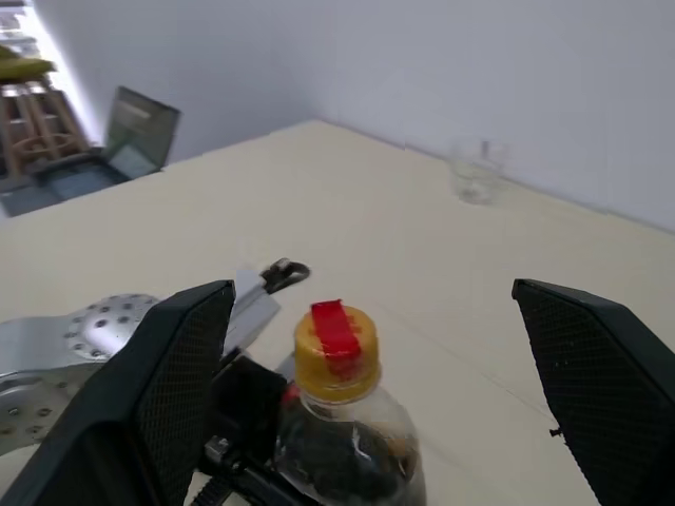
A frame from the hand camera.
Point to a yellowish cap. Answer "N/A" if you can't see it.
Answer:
[335, 349]
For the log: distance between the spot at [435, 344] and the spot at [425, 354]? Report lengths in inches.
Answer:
~0.7 in
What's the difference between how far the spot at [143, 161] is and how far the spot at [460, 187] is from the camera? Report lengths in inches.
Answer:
The gap is 13.6 in.
